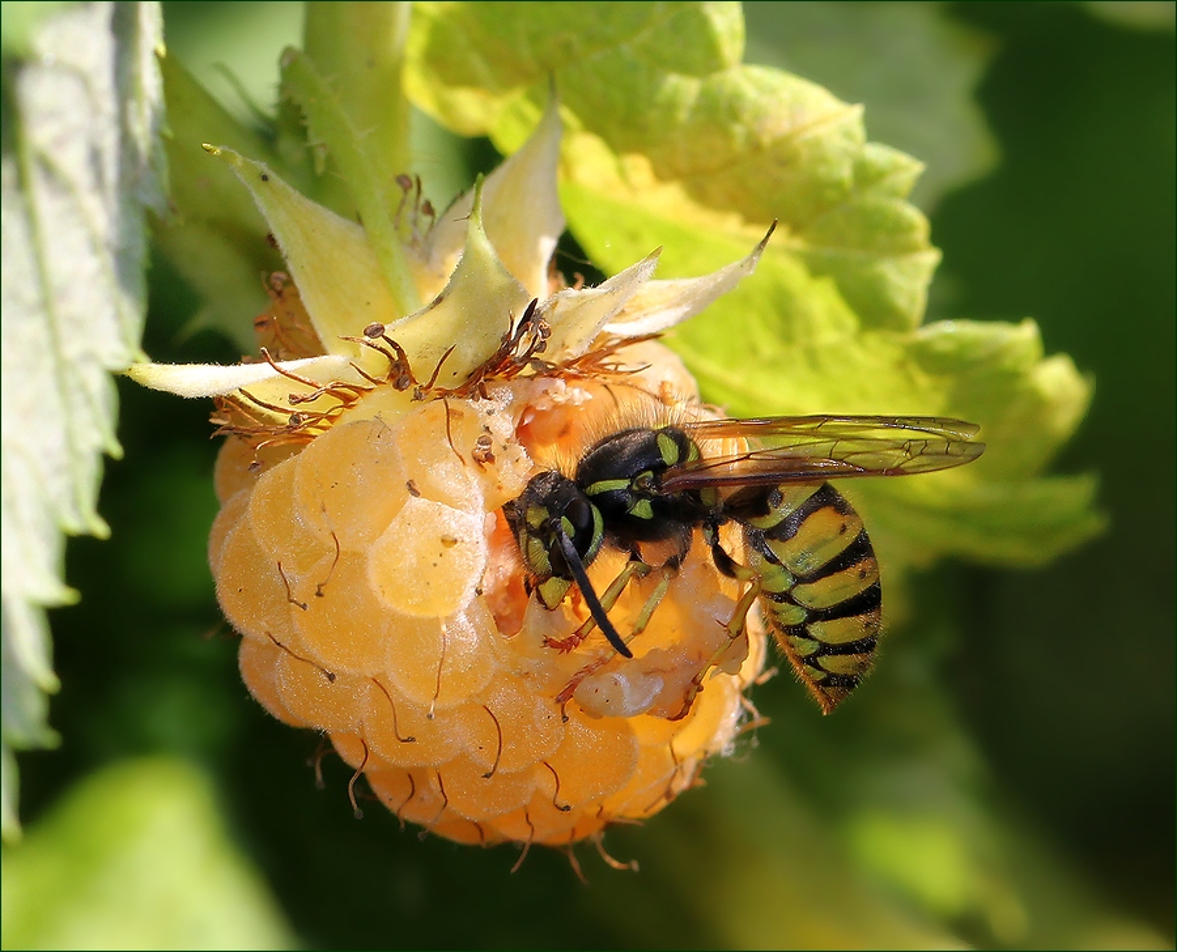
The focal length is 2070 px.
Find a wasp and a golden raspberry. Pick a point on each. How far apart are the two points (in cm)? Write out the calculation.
Wasp: pixel (767, 510), depth: about 6.6 cm
Golden raspberry: pixel (460, 621), depth: about 5.7 cm
Gap across the image: about 1.0 cm
Depth gap = 6.6 - 5.7 = 0.9 cm
Distance = sqrt(gap across the image^2 + depth gap^2) = sqrt(1.0^2 + 0.9^2) = 1.3 cm
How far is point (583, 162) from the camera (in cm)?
7.1
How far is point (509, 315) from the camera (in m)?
0.06
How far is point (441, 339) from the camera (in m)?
0.06
